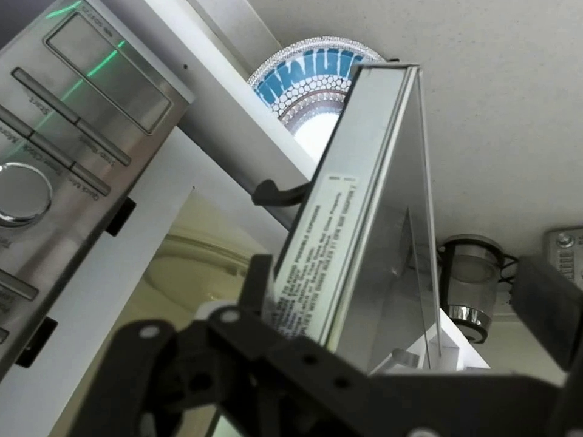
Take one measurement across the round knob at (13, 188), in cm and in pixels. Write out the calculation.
Real span ≈ 2.8 cm
Edge pixels: (13, 162), (13, 226)
Span in pixels = 226 - 162 = 64 px
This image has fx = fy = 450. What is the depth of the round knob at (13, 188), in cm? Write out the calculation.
Distance from the camera = focal length * real span / span in pixels = 450 * 2.8 / 64 = 19.7 cm
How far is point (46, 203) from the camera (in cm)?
20.4
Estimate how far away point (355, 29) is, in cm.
80.9
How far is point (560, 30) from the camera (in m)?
0.69
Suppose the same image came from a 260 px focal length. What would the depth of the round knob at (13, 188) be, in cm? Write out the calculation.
Distance from the camera = focal length * real span / span in pixels = 260 * 2.8 / 64 = 11.4 cm
